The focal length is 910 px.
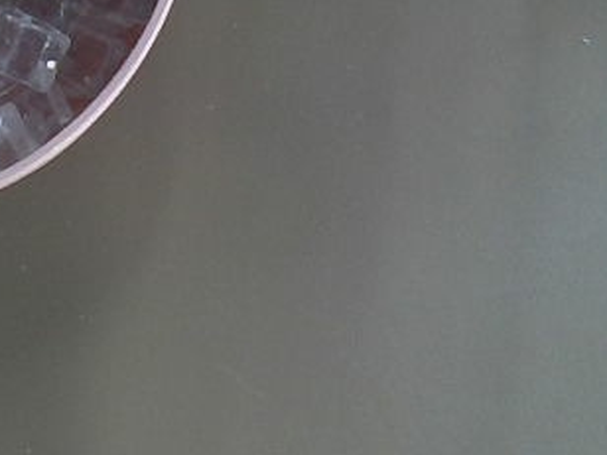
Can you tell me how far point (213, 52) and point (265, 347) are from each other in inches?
4.56

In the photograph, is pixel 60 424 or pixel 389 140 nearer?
pixel 60 424

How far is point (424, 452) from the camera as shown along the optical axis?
351mm

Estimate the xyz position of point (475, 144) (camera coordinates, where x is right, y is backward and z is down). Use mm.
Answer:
(66, -366, -31)

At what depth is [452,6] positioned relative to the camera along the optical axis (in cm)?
37.1

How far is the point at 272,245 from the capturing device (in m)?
0.351

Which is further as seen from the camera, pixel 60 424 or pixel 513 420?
pixel 513 420

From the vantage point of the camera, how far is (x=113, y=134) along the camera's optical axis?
348 mm

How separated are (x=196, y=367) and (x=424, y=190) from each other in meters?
0.111

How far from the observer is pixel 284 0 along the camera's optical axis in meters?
0.362

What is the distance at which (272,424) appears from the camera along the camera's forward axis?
13.54 inches

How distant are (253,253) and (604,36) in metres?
0.161

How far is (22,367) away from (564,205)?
0.217 meters

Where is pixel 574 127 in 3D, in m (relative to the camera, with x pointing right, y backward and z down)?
(0.104, -0.372, -0.038)

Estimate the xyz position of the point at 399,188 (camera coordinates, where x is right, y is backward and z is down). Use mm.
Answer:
(36, -360, -15)

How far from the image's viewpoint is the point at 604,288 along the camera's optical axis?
36.7 cm

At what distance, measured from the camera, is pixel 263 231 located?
351 mm

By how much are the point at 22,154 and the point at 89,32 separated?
0.045m

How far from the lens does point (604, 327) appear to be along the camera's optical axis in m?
0.365

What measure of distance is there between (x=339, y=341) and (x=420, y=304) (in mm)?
34

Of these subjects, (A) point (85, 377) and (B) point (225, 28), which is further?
(B) point (225, 28)
